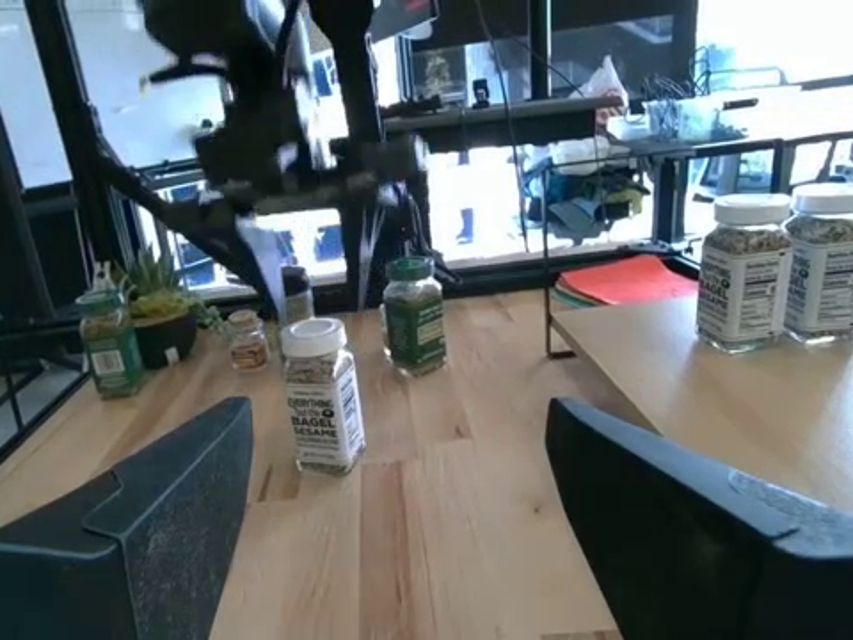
**Question:** The gripper needs to line up with the white cap at 311,336; what side-to-side move does that take? Reply in plain English.
**Answer:** Roughly 36 millimetres to the left for the white cap at 311,336.

**Question:** Looking at this frame, should the TCP go left to align with the white-lidded spice jar at 324,397? Reply YES or NO.
**Answer:** YES.

**Question:** In the direction the gripper is pointing, how far off is the white cap at 311,336? Tell me briefly.
**Answer:** Roughly 264 millimetres.

**Question:** Guess how far the white-lidded spice jar at 324,397 is from the lens. Tell me briefly.
**Answer:** Roughly 396 millimetres.

